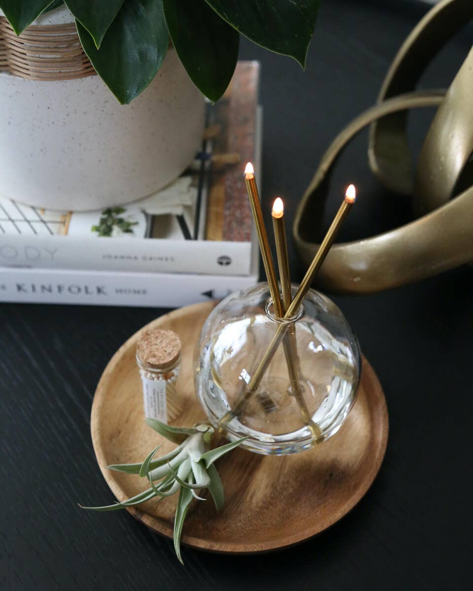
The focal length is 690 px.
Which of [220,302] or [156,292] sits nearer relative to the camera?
[220,302]

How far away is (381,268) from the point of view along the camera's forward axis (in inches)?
18.7

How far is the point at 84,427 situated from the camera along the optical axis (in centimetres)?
49

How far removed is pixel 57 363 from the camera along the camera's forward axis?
0.53m

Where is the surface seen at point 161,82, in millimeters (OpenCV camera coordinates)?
(-52, -147, 472)

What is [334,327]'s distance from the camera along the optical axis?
1.44 ft

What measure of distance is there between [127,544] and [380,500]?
0.55 ft

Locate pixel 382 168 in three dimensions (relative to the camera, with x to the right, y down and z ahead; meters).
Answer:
(0.13, -0.12, 0.62)

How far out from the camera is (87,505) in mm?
447

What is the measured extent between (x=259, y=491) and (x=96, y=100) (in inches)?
11.0

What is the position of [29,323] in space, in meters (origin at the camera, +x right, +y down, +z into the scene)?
(-0.17, 0.02, 0.56)

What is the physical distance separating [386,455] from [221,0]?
0.31m

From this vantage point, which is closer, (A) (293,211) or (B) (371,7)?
(A) (293,211)

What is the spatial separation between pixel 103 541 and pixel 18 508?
0.06m

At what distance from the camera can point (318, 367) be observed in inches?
17.1

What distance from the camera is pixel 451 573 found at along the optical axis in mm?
427

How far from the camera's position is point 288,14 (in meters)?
0.40

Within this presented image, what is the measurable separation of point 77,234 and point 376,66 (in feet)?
1.45

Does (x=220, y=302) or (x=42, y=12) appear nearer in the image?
(x=42, y=12)

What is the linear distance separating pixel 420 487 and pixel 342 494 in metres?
0.06

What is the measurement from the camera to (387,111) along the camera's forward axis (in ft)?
1.73

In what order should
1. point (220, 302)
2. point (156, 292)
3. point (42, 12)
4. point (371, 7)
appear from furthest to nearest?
point (371, 7) → point (156, 292) → point (220, 302) → point (42, 12)

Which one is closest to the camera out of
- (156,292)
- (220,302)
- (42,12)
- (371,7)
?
(42,12)
